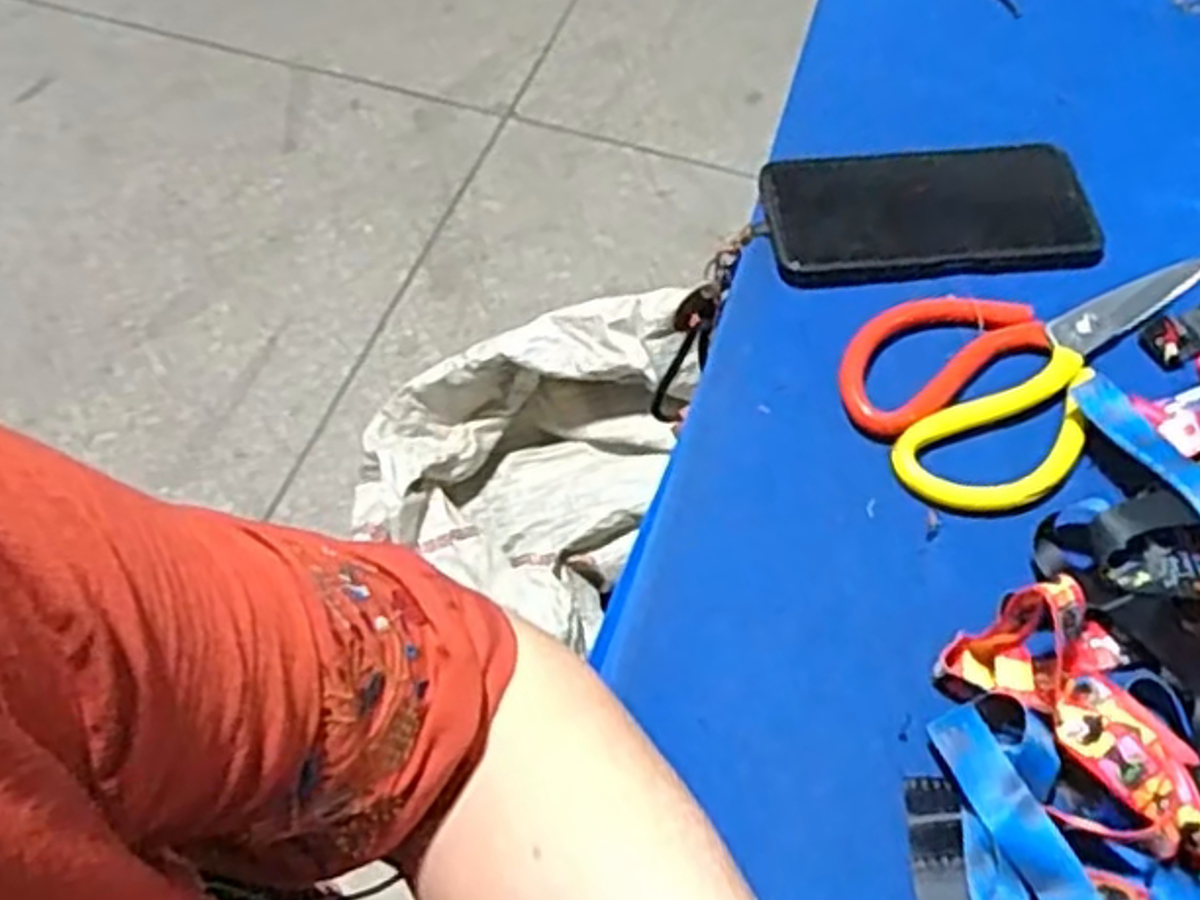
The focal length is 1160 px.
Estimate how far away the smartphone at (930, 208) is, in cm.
59.4
